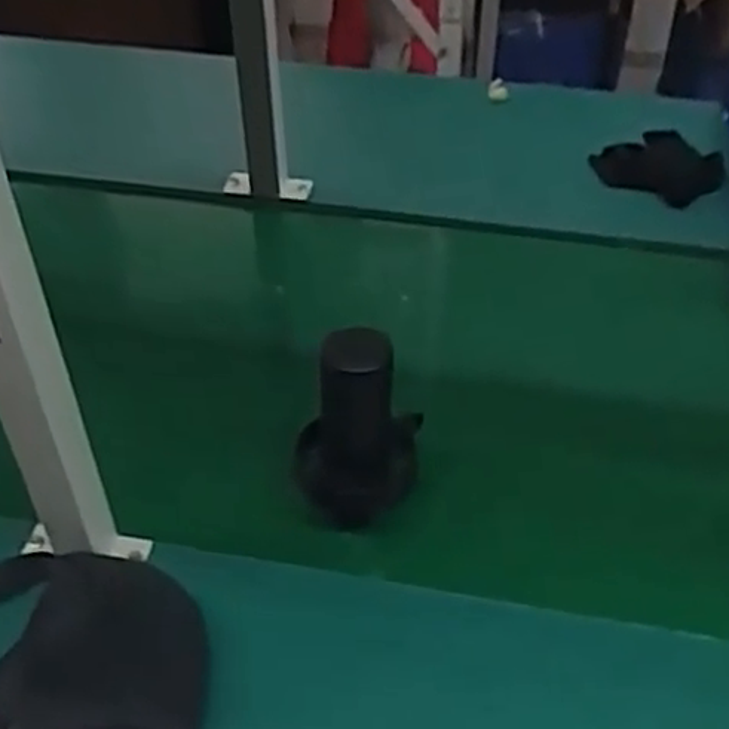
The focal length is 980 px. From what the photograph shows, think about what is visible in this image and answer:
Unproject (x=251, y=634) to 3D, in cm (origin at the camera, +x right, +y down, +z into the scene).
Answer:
(-8.5, 20.2, 72.4)

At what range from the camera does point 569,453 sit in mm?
871

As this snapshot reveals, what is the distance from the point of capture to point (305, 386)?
35.72 inches

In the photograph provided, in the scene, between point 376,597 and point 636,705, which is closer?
point 636,705

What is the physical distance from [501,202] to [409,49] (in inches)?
56.88

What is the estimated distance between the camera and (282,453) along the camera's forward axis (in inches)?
36.09

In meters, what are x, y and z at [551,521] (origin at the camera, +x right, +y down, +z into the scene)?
(0.159, 0.134, 0.830)

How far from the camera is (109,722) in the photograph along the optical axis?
618mm

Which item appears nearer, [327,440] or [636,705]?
[636,705]

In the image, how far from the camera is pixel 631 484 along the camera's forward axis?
844mm

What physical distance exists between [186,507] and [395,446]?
0.24m

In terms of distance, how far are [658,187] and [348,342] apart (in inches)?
25.17

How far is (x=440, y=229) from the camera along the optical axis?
44.53 inches

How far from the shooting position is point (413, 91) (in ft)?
4.65

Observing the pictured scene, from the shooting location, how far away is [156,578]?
75.0cm

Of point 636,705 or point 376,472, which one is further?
point 376,472

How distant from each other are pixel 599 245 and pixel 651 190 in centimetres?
16.3

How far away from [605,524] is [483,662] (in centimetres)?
18.5

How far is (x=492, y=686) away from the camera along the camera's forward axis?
0.69 meters

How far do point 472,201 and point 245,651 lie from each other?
845mm

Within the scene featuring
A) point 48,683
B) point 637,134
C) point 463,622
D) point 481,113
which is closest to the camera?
point 48,683

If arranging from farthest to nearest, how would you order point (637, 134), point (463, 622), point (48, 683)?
point (637, 134) → point (463, 622) → point (48, 683)

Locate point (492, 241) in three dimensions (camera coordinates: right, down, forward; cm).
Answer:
(14.5, -13.9, 112.9)
